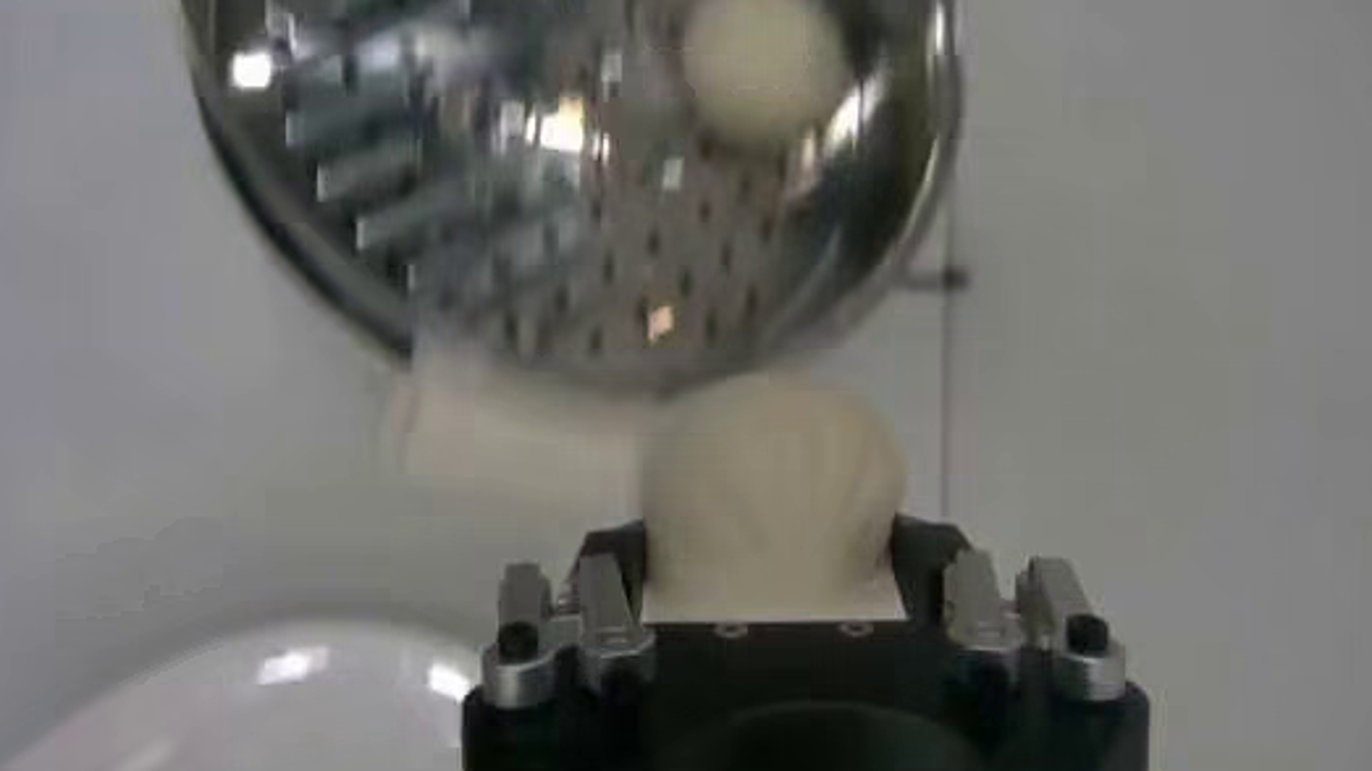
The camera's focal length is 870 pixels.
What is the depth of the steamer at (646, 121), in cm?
33.1
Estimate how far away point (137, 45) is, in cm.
44.0
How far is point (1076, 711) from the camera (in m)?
0.146
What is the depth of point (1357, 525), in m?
0.731
